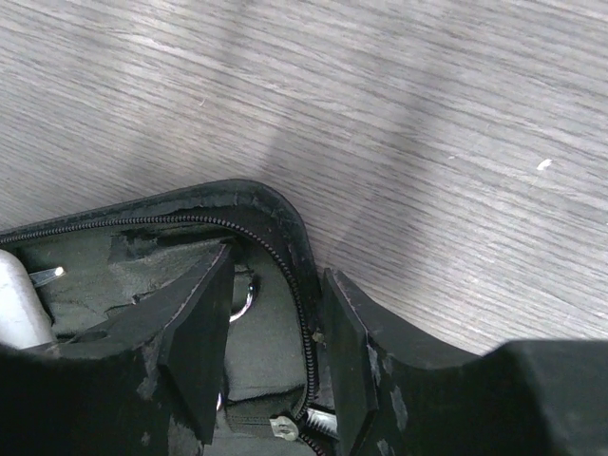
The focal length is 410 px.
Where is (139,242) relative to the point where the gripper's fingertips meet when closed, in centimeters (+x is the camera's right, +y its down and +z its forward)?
(-5.7, -1.1, 1.9)

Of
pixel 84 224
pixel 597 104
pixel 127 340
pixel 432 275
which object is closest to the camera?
pixel 127 340

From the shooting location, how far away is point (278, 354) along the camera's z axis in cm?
16.5

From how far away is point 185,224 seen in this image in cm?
15.9

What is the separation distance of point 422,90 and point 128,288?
0.462 feet

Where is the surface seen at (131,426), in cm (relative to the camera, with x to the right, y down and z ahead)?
(-2.6, 2.9, 5.9)

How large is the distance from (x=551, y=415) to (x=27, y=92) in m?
0.196

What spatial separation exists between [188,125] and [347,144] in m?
0.058

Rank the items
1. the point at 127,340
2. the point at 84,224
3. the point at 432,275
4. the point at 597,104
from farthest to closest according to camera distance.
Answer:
the point at 84,224 > the point at 432,275 > the point at 597,104 > the point at 127,340

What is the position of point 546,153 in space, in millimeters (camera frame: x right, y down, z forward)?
(73, -22, 127)

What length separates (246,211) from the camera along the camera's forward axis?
0.498 feet

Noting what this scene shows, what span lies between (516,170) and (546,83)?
2.6cm

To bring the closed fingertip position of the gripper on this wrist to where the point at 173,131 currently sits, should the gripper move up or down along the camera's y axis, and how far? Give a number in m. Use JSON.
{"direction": "up", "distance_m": 0.053}

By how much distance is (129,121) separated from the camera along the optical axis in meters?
0.153

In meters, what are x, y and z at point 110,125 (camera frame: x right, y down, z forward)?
(-0.076, -0.040, 0.156)

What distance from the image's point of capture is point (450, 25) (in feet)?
0.403

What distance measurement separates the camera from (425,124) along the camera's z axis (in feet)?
0.433

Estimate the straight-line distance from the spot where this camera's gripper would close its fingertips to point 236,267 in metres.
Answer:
0.018

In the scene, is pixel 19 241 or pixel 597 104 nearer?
pixel 597 104

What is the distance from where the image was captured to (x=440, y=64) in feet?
0.414

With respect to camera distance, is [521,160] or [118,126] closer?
[521,160]

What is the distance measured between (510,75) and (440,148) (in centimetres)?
2.8

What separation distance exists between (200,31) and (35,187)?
101 mm

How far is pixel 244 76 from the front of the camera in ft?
0.458

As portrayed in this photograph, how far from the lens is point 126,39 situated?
0.145 metres

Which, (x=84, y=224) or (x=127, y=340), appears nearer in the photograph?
(x=127, y=340)

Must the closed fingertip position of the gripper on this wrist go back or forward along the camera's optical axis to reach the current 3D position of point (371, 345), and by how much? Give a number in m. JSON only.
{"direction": "back", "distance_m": 0.071}
